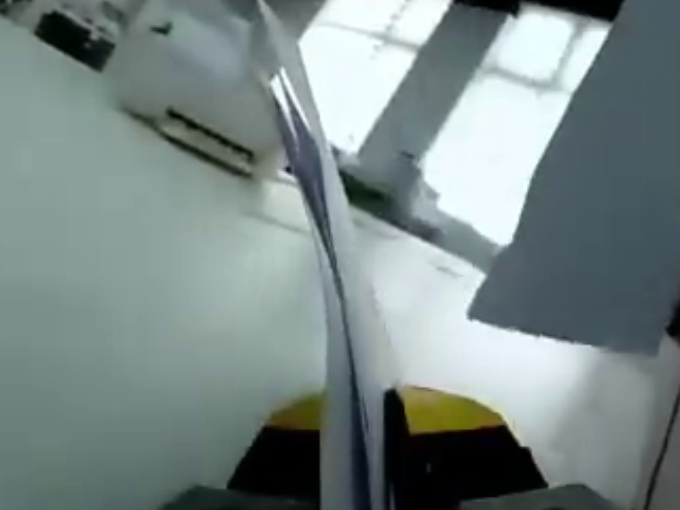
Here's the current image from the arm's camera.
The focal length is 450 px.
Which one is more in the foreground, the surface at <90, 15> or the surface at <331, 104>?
the surface at <90, 15>
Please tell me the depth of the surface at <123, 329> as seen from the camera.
roughly 0.21 metres
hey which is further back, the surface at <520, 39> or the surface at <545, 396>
the surface at <520, 39>
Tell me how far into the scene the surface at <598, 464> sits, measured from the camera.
roughly 0.38 metres
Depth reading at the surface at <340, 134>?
roughly 3.81 metres
